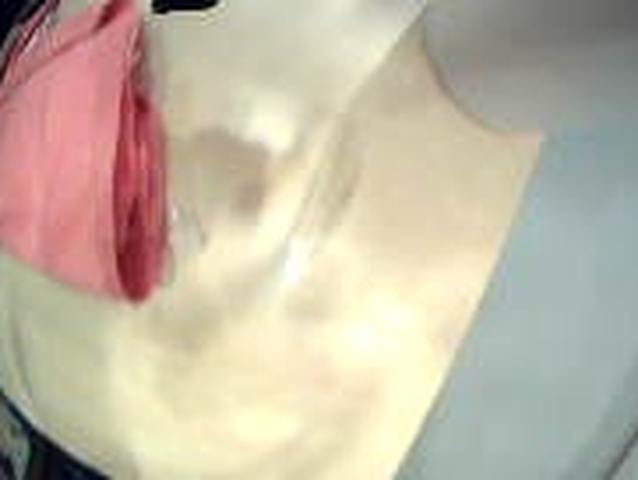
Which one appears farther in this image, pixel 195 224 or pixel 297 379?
pixel 297 379

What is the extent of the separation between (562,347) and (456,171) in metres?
0.584

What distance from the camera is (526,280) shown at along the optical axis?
0.582 metres

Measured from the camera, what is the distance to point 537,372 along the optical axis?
0.456 meters

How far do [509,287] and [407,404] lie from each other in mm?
615

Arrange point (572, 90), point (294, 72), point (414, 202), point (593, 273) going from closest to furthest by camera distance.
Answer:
point (572, 90) → point (294, 72) → point (414, 202) → point (593, 273)

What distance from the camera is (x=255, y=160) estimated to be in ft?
0.659

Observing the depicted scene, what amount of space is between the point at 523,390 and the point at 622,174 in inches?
25.37

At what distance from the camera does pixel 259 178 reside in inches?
7.99

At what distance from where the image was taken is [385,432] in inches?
9.98

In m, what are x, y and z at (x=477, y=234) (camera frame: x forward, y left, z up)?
(0.225, -0.151, 0.007)

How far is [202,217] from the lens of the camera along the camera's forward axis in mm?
204

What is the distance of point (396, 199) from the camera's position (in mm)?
213

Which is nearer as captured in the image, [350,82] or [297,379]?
[350,82]

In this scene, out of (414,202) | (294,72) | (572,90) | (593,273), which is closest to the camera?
(572,90)

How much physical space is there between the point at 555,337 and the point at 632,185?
446mm

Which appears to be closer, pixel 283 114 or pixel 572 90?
pixel 572 90

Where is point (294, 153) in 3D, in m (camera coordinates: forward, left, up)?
(0.202, 0.021, 0.064)

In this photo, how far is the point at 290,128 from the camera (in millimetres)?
199

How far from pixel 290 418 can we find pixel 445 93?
1.107 feet

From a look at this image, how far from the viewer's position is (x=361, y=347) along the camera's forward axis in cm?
23.2

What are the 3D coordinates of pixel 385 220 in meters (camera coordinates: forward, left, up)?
(0.215, -0.054, 0.017)

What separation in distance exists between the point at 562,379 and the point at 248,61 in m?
0.788
